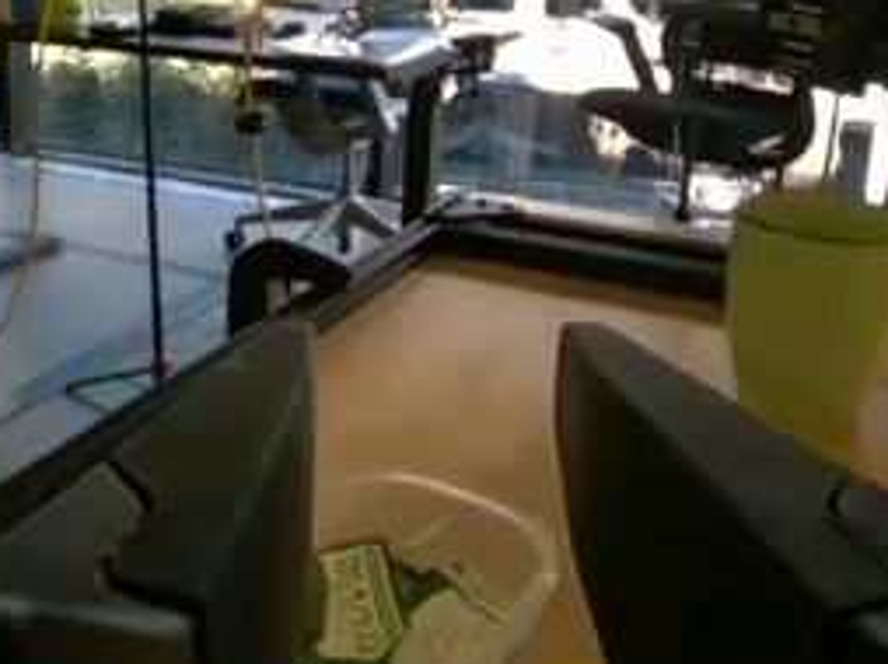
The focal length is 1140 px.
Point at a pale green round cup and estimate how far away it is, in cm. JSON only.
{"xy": [823, 270], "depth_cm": 54.4}
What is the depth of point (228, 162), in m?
3.531
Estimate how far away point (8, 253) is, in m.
3.108
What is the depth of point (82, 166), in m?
3.822
